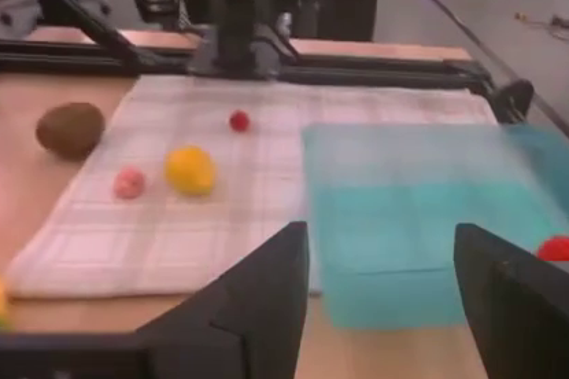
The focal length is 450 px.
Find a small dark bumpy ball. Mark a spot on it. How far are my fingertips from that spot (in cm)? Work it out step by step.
Where the fingertips would meet: pixel (374, 252), depth ≈ 10.9 cm
Small dark bumpy ball: pixel (69, 129), depth ≈ 44.4 cm
Ahead = object depth − fingertip depth = 44.4 − 10.9 = 33.5 cm
Right of the fingertips ≈ -27.4 cm
Down from the fingertips ≈ -6.5 cm
Straight-line distance = √(ahead² + right² + down²) = √(33.5² + (-27.4)² + (-6.5)²) = 43.8 cm
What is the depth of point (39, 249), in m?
0.349
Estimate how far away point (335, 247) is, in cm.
38.5
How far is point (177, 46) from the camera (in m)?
0.688
